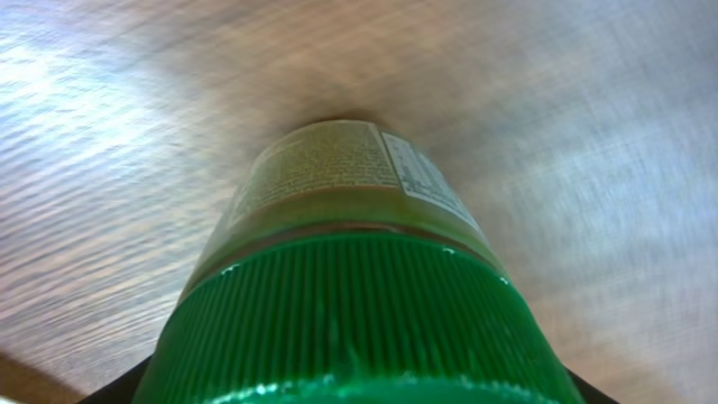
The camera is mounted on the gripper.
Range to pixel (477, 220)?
129 mm
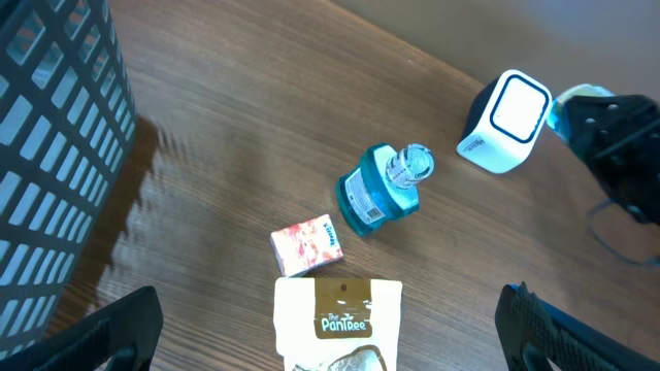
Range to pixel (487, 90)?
498 mm
